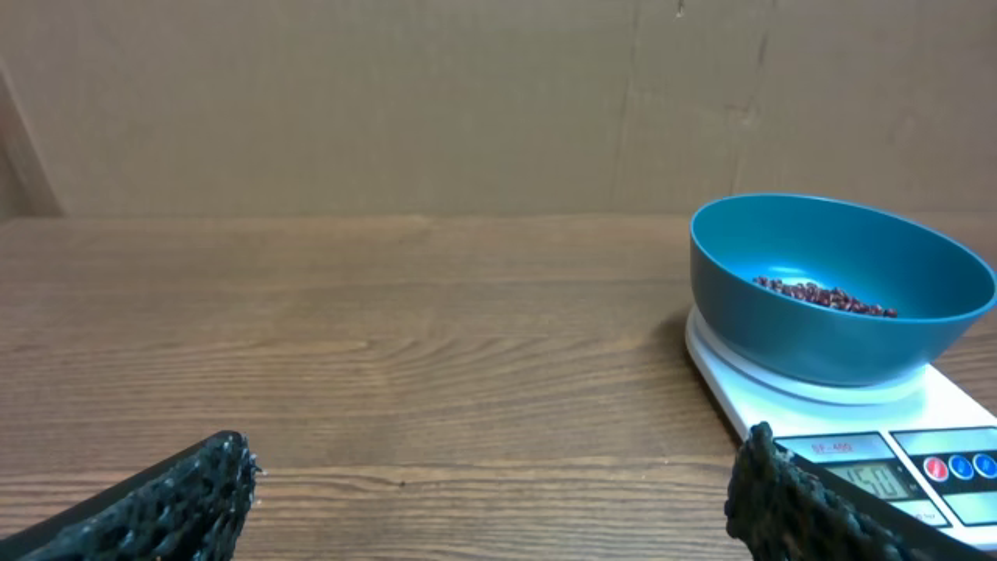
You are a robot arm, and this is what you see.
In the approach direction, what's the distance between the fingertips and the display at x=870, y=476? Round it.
approx. 12 cm

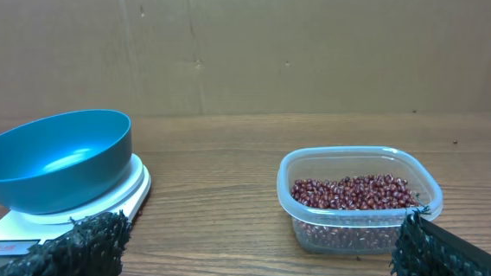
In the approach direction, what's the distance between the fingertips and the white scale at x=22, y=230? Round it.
approx. 16 cm

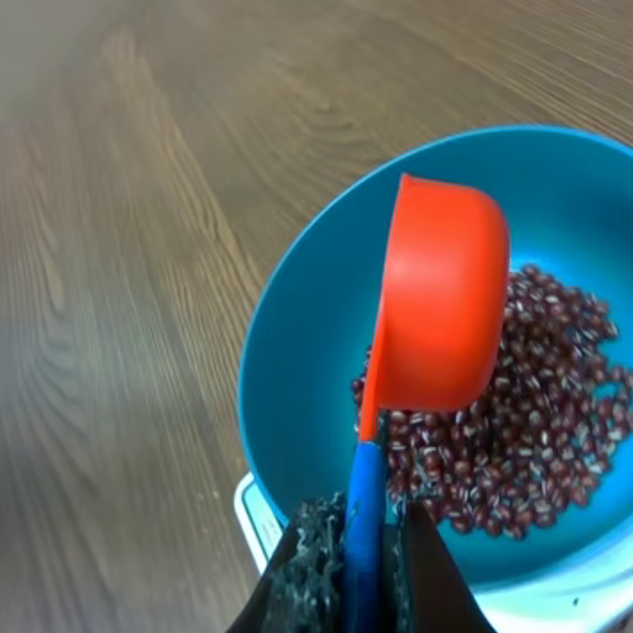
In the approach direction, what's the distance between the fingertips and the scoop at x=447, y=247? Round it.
approx. 6 cm

